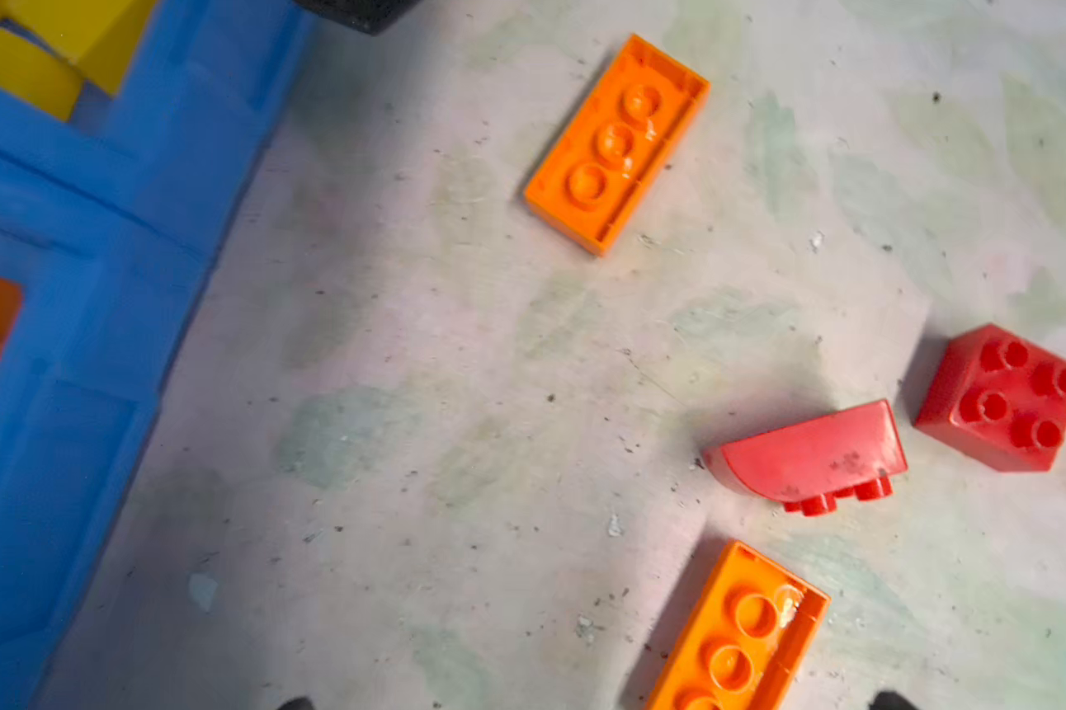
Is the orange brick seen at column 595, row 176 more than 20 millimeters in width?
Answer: Yep
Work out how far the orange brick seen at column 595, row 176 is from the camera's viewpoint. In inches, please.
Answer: 7.2 inches
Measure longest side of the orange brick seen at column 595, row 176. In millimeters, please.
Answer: 66 millimeters
